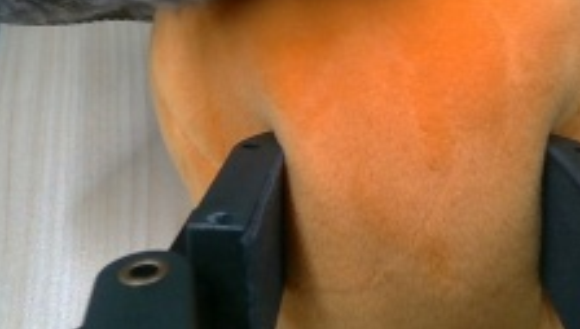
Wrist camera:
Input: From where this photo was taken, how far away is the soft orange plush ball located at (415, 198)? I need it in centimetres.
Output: 7.9 centimetres.
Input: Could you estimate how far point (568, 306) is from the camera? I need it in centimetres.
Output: 7.7 centimetres.
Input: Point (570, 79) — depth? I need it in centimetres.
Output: 8.5 centimetres.
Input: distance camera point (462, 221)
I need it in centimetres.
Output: 7.9 centimetres.
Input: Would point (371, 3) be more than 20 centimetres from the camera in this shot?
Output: No.
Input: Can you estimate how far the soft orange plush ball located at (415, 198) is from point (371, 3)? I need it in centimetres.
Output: 3.1 centimetres.
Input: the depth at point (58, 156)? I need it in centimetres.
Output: 21.5 centimetres.
